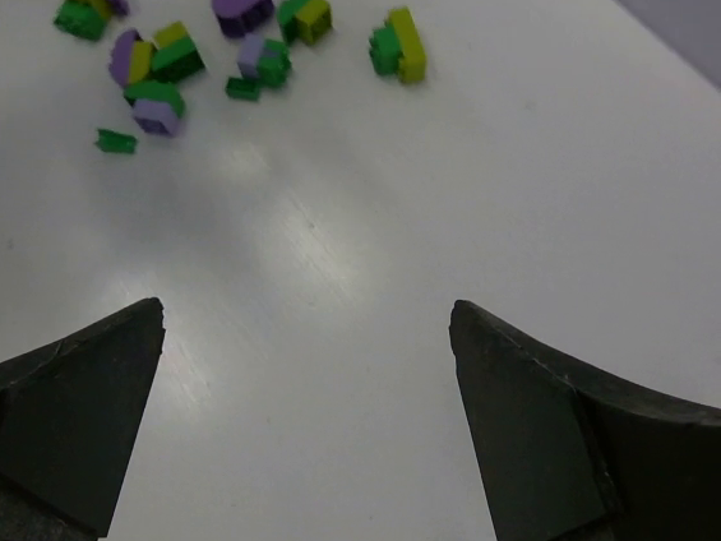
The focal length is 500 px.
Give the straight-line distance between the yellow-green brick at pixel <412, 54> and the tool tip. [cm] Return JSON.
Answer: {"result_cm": 36.9}
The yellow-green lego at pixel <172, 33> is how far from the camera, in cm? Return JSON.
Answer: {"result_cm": 47.8}
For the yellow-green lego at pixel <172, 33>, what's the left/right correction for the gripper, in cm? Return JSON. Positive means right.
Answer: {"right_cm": -14.2}
